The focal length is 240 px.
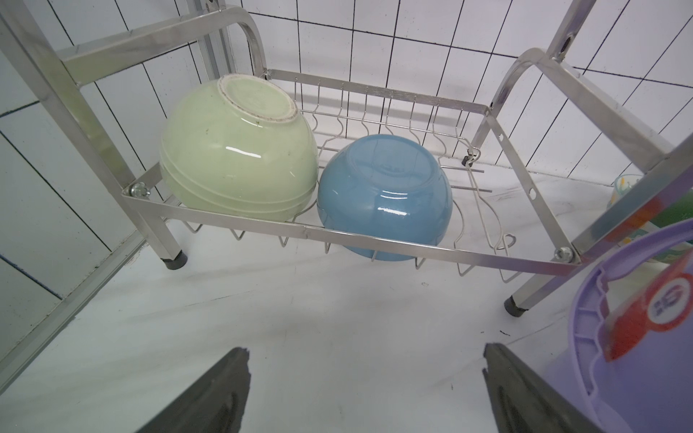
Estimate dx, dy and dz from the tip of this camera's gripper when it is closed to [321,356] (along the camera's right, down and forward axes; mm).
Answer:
(-25, 43, 79)

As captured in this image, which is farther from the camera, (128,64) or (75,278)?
(75,278)

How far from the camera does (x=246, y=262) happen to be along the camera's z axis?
21.7 cm

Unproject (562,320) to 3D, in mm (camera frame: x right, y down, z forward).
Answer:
(182, 85, 215)

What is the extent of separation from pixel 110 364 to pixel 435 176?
249 millimetres

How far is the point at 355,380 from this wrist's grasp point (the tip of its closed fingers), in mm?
90

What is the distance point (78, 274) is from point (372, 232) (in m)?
0.267

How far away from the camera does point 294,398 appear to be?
156 millimetres

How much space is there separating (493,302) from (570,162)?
31.6 centimetres

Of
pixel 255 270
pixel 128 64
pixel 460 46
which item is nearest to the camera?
pixel 128 64

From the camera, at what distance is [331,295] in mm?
206

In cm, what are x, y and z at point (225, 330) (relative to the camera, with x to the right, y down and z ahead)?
(-9.7, 7.7, 17.8)

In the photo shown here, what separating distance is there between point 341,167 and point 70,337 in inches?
8.44

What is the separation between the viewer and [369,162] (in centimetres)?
17.6

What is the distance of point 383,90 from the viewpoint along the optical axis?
0.991 ft

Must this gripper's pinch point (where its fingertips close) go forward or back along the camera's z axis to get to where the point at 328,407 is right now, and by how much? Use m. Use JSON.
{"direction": "forward", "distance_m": 0.060}

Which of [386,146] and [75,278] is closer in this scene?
[386,146]

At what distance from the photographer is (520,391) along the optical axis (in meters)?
0.073

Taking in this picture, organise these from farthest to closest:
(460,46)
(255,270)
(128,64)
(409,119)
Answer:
(409,119) > (460,46) > (255,270) > (128,64)

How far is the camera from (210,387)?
0.071 metres

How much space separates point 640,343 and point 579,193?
32.0cm

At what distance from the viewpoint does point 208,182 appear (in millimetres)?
144

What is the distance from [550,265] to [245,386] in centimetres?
17.3

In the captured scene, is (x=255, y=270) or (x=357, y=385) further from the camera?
(x=255, y=270)

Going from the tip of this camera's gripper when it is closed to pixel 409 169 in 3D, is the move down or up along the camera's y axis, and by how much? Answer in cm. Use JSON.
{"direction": "up", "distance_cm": 8.4}

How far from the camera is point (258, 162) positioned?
147 mm

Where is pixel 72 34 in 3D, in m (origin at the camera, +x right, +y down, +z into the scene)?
(-0.272, -0.164, 0.232)
